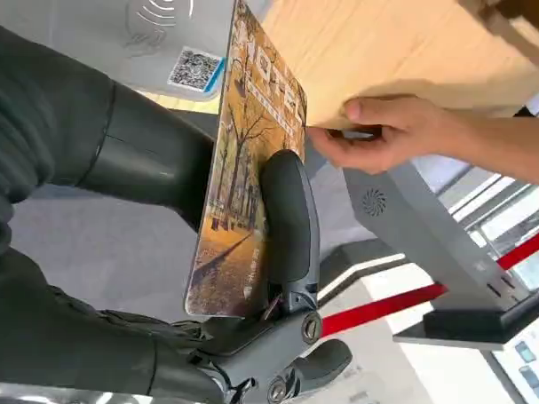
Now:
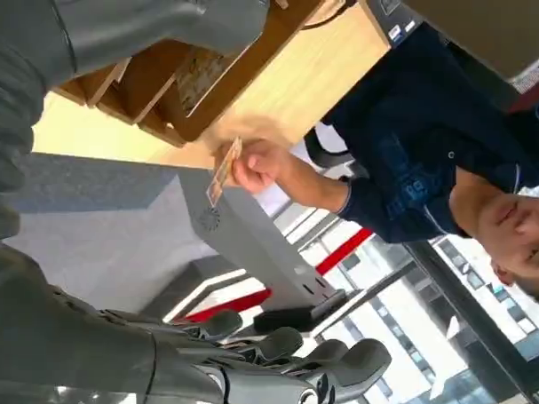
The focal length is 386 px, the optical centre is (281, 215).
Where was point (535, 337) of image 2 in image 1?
out of view
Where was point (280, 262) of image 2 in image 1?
[458, 256]
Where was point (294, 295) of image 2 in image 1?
[478, 296]
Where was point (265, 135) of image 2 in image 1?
[495, 91]
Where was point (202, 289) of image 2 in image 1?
[347, 276]
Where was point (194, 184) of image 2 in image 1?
hidden
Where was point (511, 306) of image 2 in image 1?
out of view
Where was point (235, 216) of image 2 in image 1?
[404, 200]
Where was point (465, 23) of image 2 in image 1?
out of view
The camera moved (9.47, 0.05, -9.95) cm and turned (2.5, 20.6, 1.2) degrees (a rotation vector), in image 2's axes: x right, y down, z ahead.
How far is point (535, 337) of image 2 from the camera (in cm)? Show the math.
Same point in image 1: out of view, so can't triangulate
Estimated depth: about 291.0 cm
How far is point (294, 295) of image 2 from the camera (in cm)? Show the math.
Same point in image 1: (478, 296)
Lens distortion: small
With the camera's turn undone = (478, 296) rotated by (-2.5, -20.6, -1.2) degrees = (327, 302)
Disparity in x = 327 - 294 = 33 px
Pixels from centre = 327 - 281 = 46 px
Depth = (focal length * move right - pixels from centre * move ahead) / disparity = (386 * 9.47 - 46 * (-9.95)) / 33 = (3655.42 - (-457.7)) / 33 = 4113.12 / 33 = 124.6 cm
